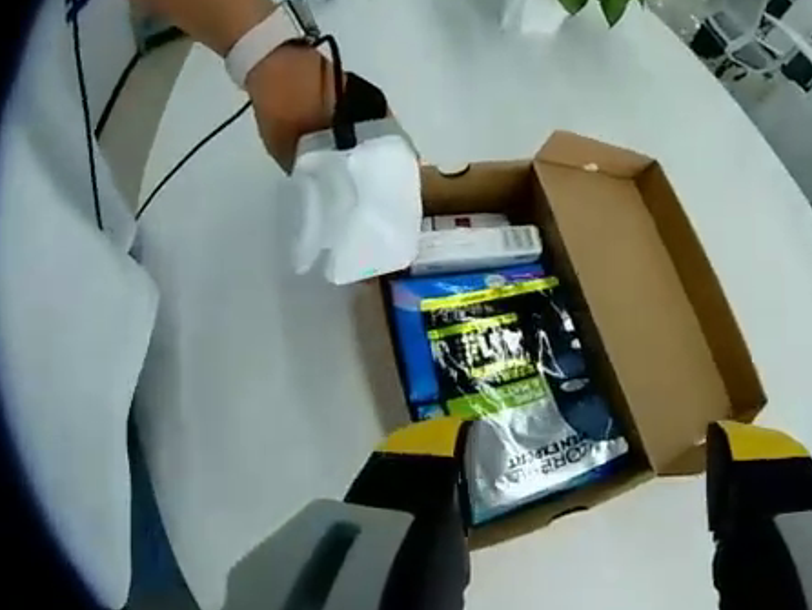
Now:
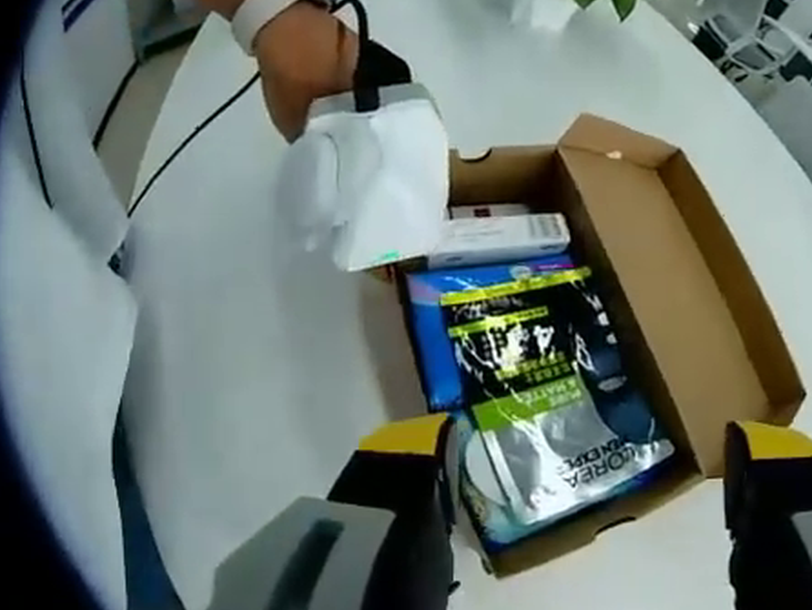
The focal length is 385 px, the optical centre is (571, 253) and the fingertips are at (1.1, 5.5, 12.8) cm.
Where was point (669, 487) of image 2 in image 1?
[623, 480]
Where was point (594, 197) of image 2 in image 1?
[564, 213]
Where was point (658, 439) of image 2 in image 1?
[614, 437]
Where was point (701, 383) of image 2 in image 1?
[660, 387]
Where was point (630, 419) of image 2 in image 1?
[589, 418]
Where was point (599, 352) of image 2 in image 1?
[563, 356]
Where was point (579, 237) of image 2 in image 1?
[550, 249]
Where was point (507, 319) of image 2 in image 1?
[479, 324]
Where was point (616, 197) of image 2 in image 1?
[587, 211]
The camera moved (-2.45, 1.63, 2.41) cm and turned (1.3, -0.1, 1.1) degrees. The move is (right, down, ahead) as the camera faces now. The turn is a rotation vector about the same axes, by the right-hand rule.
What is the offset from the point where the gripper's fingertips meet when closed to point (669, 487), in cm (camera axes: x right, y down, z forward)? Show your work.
Same point in image 1: (623, 480)
Lens distortion: too large to triangulate
Depth by eye ~ 21.2 cm
Right of the camera ~ 6.3 cm
Down from the camera ~ 15.3 cm
From the fingertips = (right, down, depth) - fingertips = (6.3, 15.3, 21.2) - (1.1, 5.5, 12.8) = (5.2, 9.8, 8.4) cm
Between the fingers? no
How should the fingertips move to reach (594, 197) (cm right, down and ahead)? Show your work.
Same point in image 1: (564, 213)
Lens distortion: small
Without the rotation = (564, 213) rotated by (-1.3, 0.1, -1.1) degrees = (564, 222)
Parallax in x = 564 - 594 = -30 px
Pixels from centre = 564 - 571 = -7 px
Depth = (focal length * move right - pixels from centre * move ahead) / parallax = (385 * (-2.45) - (-7) * 2.41) / (-30) = (-943.25 - (-16.87)) / (-30) = -926.38 / (-30) = 30.9 cm
Right of the camera = (x - centre x) * depth / focal length = (594 - 571) * 30.9 / 385 = 1.8 cm
Down from the camera = (y - centre y) * depth / focal length = (197 - 253) * 30.9 / 385 = -4.5 cm
From the fingertips = (right, down, depth) - fingertips = (1.8, -4.5, 30.9) - (1.1, 5.5, 12.8) = (0.7, -10.0, 18.1) cm
Between the fingers? no
